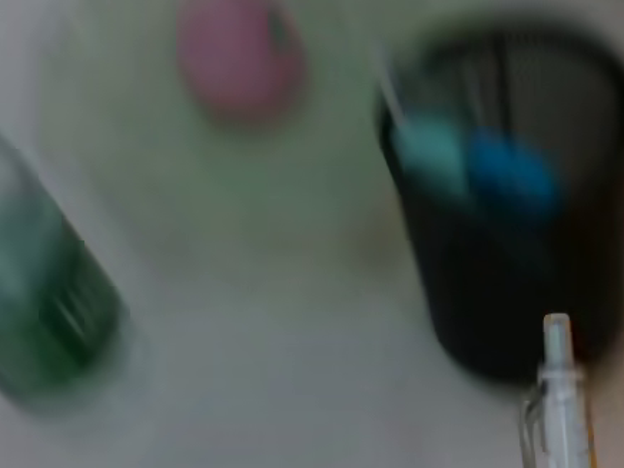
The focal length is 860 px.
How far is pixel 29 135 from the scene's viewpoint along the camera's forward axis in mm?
527

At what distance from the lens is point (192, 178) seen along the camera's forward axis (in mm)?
455

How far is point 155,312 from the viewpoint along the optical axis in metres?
0.42

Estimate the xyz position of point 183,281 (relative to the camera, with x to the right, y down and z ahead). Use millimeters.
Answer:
(-62, 23, 429)

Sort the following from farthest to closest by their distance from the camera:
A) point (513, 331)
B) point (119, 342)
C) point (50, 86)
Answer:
point (50, 86), point (119, 342), point (513, 331)

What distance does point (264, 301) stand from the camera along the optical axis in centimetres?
40.9

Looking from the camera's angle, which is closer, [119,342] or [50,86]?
[119,342]

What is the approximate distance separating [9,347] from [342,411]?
5.27 inches

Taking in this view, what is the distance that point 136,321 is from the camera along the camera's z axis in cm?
42.1

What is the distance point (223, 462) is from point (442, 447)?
9.1 centimetres

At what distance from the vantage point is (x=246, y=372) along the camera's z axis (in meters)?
0.39

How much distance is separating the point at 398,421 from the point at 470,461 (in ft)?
0.11

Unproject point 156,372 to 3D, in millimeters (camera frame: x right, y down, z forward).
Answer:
(-70, 63, 401)

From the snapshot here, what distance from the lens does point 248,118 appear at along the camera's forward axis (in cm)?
44.0

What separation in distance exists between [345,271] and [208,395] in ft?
0.27

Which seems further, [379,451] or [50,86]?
[50,86]

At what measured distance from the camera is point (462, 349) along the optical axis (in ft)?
1.10

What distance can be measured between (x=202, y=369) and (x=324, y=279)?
68 mm

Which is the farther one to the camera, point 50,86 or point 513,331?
point 50,86

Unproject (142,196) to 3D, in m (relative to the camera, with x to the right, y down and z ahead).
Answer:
(-0.090, -0.020, 0.469)

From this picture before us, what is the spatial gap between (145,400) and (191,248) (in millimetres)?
82

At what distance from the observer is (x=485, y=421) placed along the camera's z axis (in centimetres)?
34.2

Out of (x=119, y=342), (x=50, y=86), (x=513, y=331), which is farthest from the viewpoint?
(x=50, y=86)
